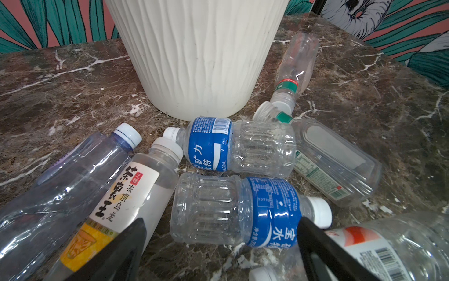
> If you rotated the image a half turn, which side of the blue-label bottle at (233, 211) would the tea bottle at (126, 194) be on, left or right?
right
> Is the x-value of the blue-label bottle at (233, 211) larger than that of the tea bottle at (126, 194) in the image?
yes
